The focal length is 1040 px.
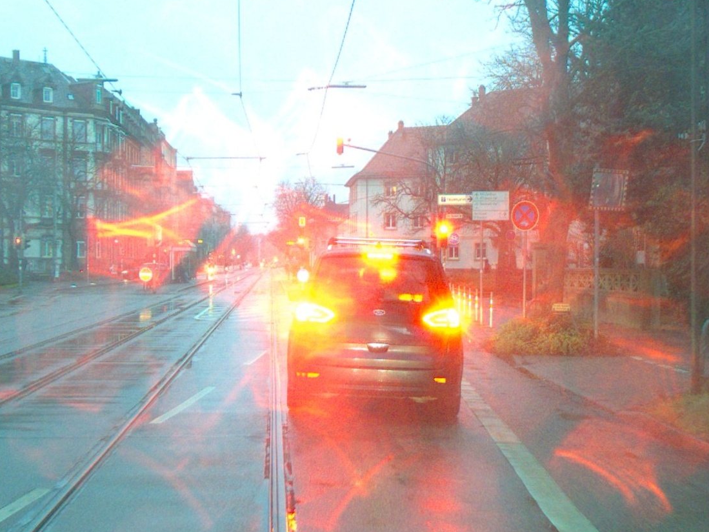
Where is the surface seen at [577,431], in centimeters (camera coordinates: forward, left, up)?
(1043, -223, -157)

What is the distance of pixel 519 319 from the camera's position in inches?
838

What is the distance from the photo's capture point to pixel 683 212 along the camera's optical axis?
2149 centimetres

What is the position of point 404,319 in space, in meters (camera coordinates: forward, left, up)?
(10.32, -0.50, -0.51)

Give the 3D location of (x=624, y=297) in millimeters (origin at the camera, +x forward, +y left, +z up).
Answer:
(26760, -6888, -782)

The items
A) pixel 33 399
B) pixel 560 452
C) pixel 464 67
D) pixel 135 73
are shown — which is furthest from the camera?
pixel 135 73

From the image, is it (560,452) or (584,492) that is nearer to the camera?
(584,492)

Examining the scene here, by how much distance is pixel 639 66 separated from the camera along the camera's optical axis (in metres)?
25.0

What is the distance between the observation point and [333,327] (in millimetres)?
10396

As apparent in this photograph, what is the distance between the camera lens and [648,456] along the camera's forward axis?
9286 millimetres

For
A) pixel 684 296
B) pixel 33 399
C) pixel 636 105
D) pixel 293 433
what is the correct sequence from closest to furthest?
pixel 293 433, pixel 33 399, pixel 684 296, pixel 636 105

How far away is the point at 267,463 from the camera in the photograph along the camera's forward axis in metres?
8.21

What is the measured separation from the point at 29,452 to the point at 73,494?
71.1 inches

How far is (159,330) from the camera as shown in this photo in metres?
52.0

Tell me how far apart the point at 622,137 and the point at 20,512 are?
790 inches

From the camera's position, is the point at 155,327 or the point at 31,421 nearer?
the point at 31,421

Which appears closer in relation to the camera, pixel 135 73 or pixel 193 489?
pixel 193 489

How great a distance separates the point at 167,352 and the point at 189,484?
45.5m

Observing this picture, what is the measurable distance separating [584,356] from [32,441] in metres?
12.0

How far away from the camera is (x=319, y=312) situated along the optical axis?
34.3 ft

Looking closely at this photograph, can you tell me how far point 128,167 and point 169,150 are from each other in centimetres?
219

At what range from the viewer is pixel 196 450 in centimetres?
876

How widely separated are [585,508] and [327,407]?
3.83 m
